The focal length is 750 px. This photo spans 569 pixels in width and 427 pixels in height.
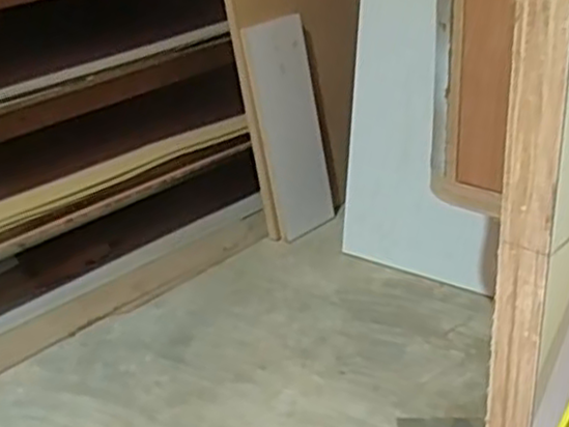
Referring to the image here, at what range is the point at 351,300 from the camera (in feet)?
4.671

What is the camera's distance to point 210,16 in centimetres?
157.3

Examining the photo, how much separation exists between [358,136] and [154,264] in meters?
0.490

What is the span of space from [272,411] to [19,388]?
42.0 centimetres

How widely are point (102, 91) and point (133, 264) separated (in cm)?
36.0

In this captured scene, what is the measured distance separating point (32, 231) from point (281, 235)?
1.708ft

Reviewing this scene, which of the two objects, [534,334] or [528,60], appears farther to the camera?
[534,334]

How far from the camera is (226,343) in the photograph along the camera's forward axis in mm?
1328

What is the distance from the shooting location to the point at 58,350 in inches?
52.14

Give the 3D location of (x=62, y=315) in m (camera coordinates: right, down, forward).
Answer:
(-0.414, 0.191, 1.406)

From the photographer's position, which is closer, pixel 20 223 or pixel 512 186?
pixel 512 186

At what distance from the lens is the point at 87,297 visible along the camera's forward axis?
1.449 metres

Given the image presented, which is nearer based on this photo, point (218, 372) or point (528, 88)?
point (528, 88)

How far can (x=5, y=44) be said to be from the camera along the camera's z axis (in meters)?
1.365

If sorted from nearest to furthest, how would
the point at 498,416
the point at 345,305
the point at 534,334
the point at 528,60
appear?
the point at 528,60 → the point at 534,334 → the point at 498,416 → the point at 345,305

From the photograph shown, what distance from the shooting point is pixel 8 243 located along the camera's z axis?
1.391 meters

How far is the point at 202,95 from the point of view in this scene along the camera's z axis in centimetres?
158.0

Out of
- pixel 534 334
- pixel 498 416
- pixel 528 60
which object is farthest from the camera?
pixel 498 416

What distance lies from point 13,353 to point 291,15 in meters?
0.858

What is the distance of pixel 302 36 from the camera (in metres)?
1.590

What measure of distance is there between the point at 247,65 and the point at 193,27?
0.144 metres

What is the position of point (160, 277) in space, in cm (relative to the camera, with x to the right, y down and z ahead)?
(-24.8, 12.7, 150.2)

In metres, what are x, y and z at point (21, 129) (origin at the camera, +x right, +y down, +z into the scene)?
(-0.473, -0.152, 1.353)
